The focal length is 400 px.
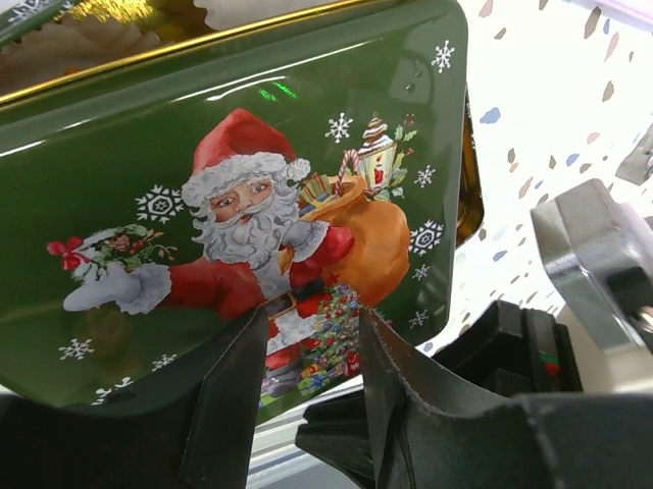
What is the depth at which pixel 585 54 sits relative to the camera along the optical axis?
278mm

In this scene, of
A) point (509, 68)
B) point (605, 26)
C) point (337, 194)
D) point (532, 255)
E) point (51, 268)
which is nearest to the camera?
point (51, 268)

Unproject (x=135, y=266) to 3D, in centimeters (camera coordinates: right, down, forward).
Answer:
(-5.3, 0.5, 10.5)

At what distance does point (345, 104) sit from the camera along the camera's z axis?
10.4 centimetres

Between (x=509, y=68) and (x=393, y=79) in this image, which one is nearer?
(x=393, y=79)

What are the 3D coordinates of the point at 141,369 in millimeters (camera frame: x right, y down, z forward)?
(-61, 39, 125)

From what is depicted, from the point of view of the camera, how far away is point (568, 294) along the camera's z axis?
0.108 meters

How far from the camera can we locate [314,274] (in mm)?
142

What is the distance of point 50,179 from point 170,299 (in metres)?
0.046

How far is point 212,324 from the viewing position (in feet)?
0.426

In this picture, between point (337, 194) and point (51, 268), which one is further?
point (337, 194)

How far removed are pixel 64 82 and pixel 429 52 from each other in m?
0.088

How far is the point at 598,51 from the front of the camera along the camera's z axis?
284 mm

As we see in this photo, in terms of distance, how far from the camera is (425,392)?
7.1 cm

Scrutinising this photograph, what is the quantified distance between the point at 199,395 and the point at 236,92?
6.5 centimetres

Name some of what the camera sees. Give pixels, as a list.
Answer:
- gold-lined tin (111, 56)

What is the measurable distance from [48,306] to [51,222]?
0.025 m

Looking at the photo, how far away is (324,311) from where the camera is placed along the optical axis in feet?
0.525
